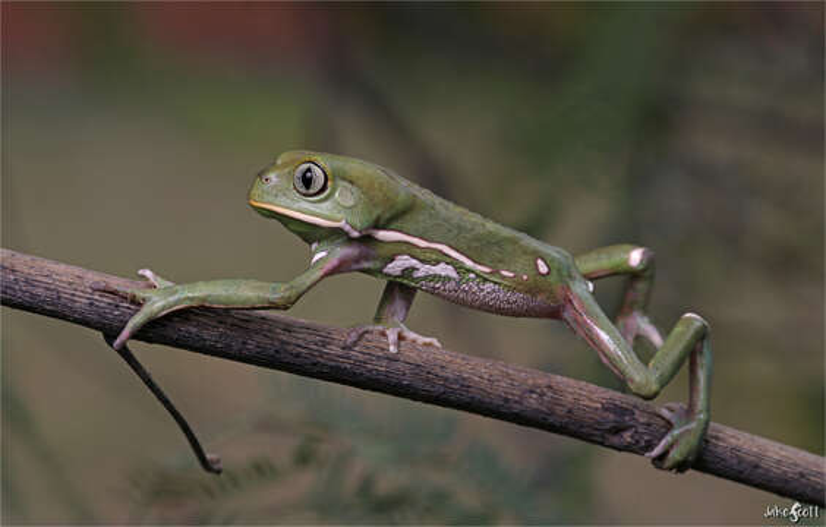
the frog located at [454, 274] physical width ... 2.6 cm
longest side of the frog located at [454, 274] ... 11.6 cm
